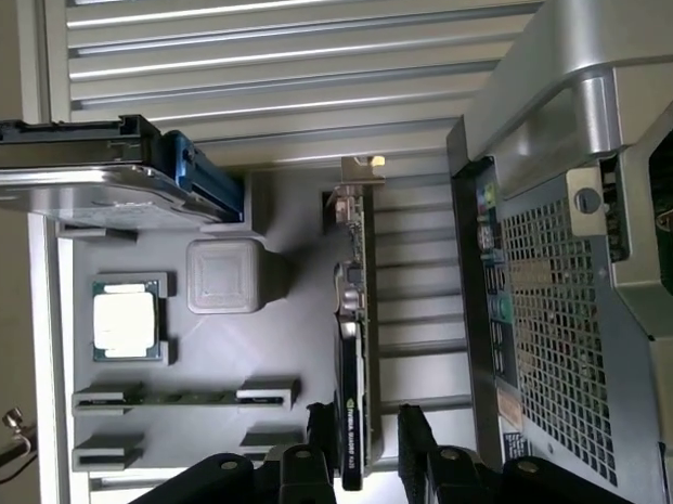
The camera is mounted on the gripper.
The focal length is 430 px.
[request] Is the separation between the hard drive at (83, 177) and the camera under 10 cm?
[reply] no
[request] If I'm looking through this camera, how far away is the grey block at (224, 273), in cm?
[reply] 16.1 cm
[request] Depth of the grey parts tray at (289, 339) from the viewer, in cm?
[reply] 29.8 cm
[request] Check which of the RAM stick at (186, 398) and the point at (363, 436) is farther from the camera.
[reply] the RAM stick at (186, 398)
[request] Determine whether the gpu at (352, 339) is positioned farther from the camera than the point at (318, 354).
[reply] no
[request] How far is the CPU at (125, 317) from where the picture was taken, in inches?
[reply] 11.2 in
